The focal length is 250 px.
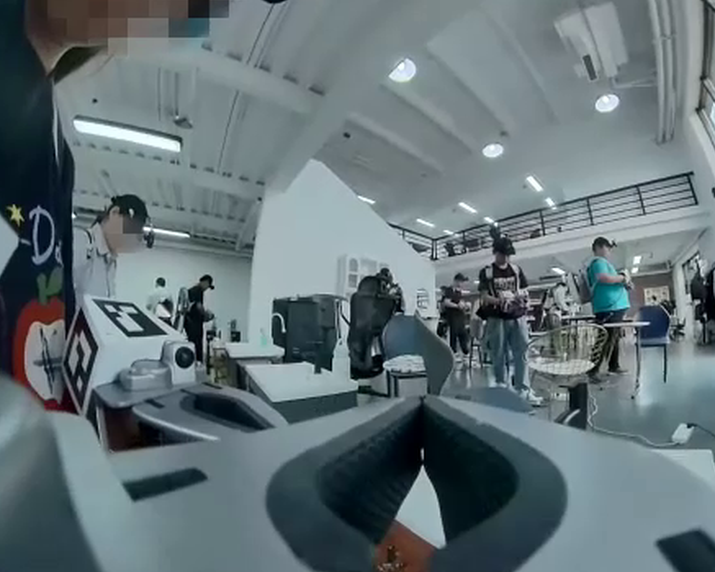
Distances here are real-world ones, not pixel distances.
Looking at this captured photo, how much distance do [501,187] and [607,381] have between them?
6.269 m

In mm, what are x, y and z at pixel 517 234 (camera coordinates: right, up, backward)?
(4091, 1360, -5397)

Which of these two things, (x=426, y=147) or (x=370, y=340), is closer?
(x=370, y=340)

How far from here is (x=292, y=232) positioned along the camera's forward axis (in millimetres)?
3405

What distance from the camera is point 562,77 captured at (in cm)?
282.2

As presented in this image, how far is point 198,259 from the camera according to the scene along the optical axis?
4504mm

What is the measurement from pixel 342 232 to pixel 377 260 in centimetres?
86.8

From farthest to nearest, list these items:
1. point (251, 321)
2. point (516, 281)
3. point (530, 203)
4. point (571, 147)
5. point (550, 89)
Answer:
point (530, 203), point (571, 147), point (550, 89), point (251, 321), point (516, 281)

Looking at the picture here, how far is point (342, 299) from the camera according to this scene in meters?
2.998

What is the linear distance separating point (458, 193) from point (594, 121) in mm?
4250

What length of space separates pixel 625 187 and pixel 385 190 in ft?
22.161

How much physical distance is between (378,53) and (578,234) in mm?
5338

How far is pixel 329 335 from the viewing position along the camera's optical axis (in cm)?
211.3

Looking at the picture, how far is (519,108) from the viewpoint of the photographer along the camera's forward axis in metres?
4.100

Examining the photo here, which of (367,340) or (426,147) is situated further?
(426,147)

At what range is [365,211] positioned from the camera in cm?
466.7

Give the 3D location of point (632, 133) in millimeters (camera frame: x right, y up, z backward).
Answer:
(5618, 3395, -2615)

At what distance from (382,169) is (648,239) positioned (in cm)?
720.0

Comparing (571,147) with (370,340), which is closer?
(370,340)

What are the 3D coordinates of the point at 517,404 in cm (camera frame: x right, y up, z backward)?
(59.8, -47.8, -77.2)

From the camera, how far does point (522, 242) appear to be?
491.2 centimetres

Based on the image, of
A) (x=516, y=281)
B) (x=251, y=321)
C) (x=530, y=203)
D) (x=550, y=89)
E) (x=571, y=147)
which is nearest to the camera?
(x=516, y=281)

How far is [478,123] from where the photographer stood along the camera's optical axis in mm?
4905
